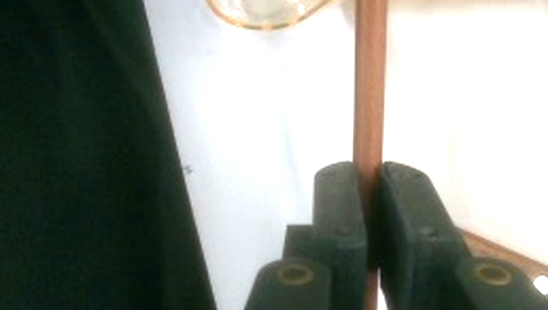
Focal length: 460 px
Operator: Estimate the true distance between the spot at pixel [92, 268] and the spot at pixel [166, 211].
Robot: They're about 4.0 centimetres apart.
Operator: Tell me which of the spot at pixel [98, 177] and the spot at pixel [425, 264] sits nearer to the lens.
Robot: The closer one is the spot at pixel [425, 264].
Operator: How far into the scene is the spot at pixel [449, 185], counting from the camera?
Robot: Maybe 15.9 centimetres.
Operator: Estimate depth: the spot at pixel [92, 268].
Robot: Estimated at 18.2 centimetres.
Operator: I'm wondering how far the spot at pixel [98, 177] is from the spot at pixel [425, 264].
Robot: It comes to 14.2 centimetres.
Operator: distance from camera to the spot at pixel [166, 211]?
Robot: About 17.0 centimetres from the camera.
